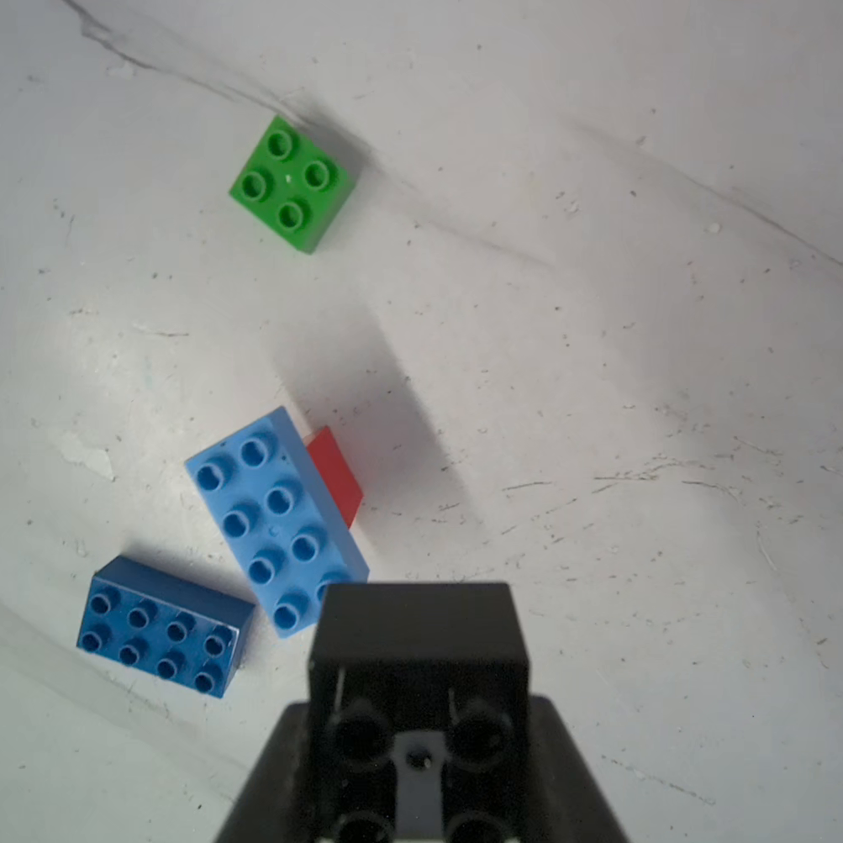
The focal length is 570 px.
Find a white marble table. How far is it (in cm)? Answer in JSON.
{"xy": [751, 356], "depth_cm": 22.2}
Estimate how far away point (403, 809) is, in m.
0.077
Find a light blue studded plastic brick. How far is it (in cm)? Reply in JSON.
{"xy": [268, 522], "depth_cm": 18.1}
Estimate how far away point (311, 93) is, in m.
0.214
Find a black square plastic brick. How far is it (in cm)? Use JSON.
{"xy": [416, 628], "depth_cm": 8.5}
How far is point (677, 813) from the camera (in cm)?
25.5
